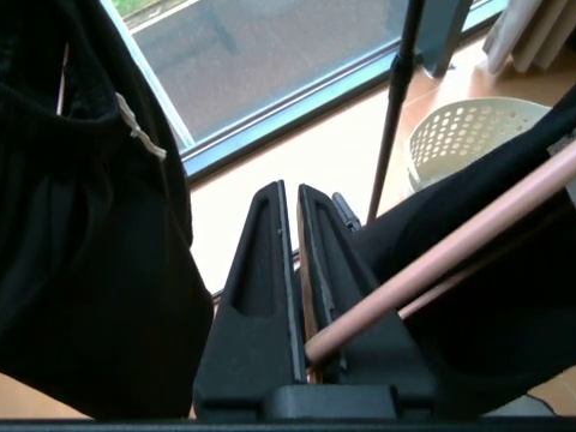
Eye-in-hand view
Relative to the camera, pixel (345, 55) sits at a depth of 1.478 meters.
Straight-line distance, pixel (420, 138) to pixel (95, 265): 1.041 meters.
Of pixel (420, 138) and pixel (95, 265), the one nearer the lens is pixel (95, 265).
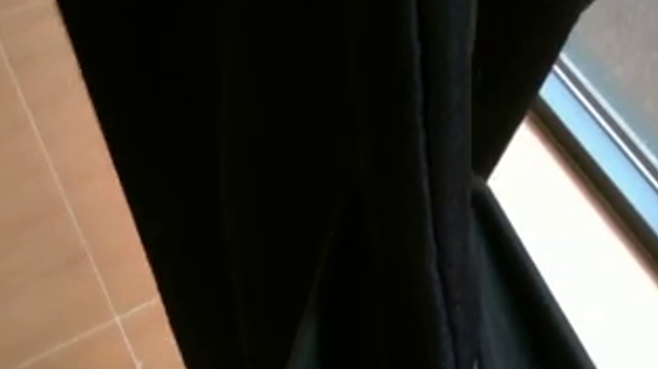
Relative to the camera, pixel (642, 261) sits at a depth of 1.284 meters.
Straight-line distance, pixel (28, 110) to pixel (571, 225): 1.133 meters.
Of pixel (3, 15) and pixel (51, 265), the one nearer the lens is pixel (51, 265).
